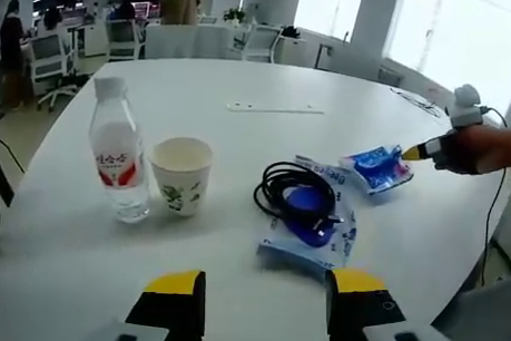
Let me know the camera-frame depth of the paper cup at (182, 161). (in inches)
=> The camera is 10.7 inches from the paper cup at (182, 161).
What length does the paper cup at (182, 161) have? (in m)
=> About 0.093 metres.
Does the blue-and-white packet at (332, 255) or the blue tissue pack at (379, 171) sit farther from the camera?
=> The blue tissue pack is the farther one.
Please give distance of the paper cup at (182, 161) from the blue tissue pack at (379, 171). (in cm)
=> 32.6 centimetres or so.
